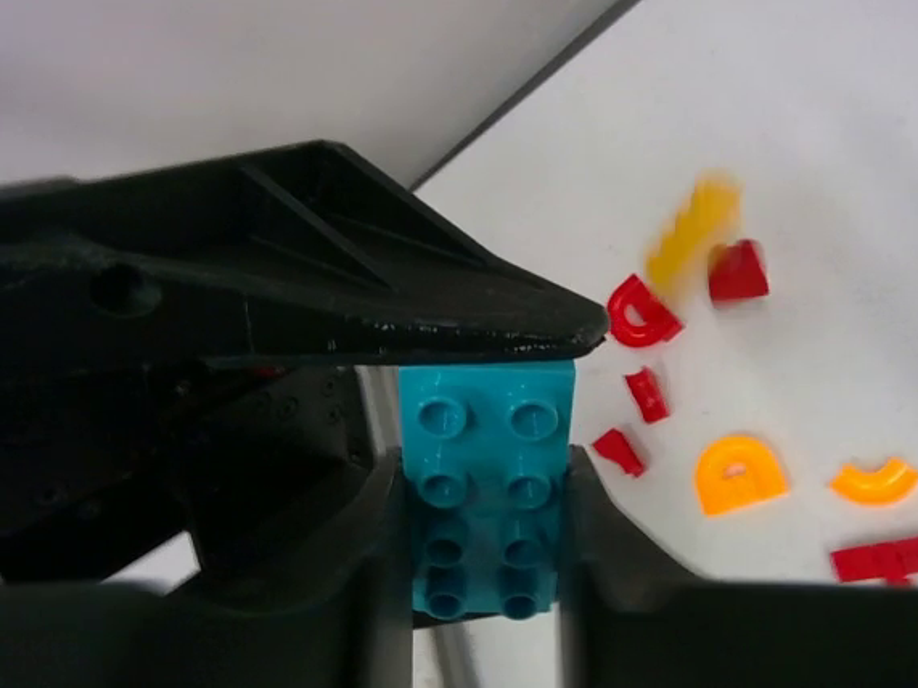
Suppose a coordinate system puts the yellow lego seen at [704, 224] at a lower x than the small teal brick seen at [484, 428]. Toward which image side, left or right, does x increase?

left

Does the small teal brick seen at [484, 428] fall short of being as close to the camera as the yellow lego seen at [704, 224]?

no

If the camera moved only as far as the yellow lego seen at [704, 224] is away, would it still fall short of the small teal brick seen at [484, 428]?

no

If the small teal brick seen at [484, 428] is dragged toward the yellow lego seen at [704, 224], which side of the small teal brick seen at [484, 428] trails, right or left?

left

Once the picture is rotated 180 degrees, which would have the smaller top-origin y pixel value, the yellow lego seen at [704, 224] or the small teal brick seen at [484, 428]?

the small teal brick

